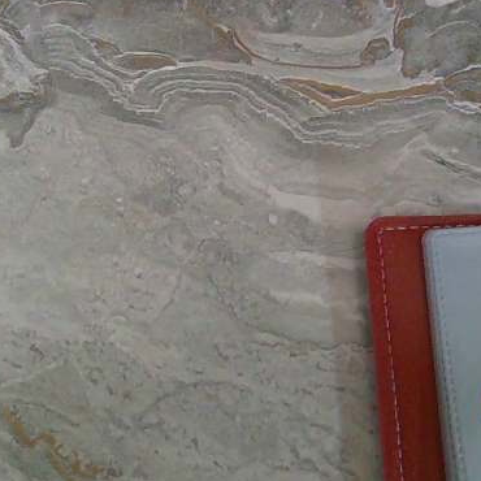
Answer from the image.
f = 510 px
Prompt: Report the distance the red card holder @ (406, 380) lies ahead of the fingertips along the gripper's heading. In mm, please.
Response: Looks like 23 mm.

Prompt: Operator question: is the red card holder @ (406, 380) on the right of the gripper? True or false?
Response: true

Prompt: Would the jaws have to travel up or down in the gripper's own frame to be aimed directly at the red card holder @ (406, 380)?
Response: The gripper should go down.

